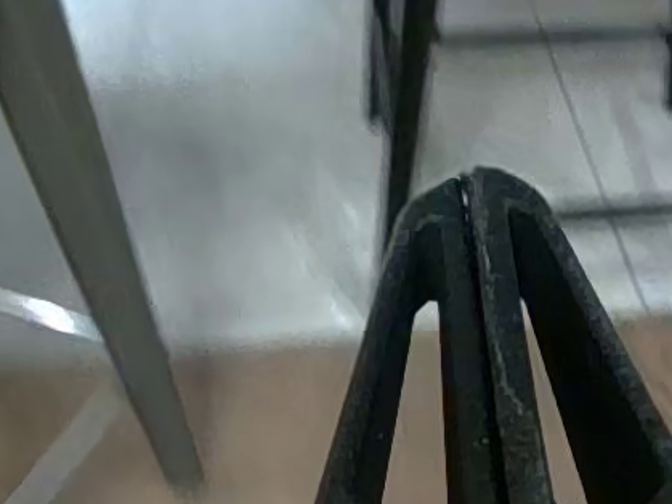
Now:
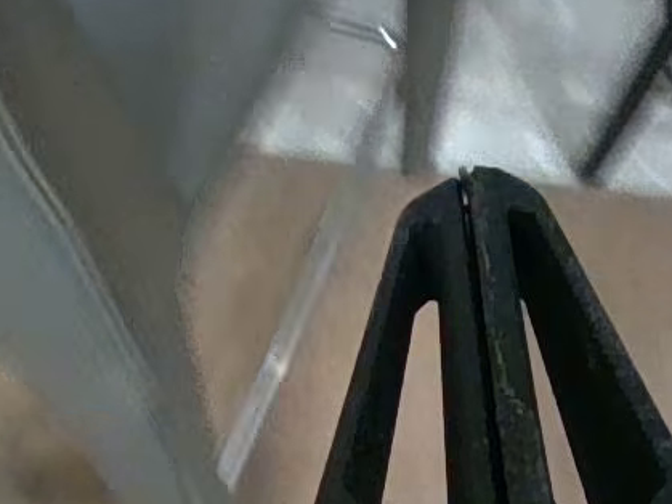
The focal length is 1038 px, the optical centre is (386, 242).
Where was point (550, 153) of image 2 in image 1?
[351, 314]
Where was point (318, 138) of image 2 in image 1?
hidden
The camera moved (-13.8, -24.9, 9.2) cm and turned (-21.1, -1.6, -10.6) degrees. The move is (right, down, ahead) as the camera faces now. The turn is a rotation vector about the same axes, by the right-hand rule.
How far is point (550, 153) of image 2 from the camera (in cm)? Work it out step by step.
Match in image 1: (351, 314)
Lens distortion: small
Corrected for the turn = (351, 314) rotated by (21.1, 1.6, 10.6) degrees = (403, -81)
Shift in y = -81 - 153 = -234 px
Pixels from centre = -81 - 242 = -323 px
Depth = (focal length * move down - pixels from centre * move ahead) / shift = (1038 * (-24.9) - (-323) * 9.2) / (-234) = (-25846.2 - (-2971.6)) / (-234) = -22874.6 / (-234) = 97.8 cm
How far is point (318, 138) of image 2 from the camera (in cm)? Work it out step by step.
Match in image 1: hidden, so can't triangulate
Depth ≈ 97.0 cm
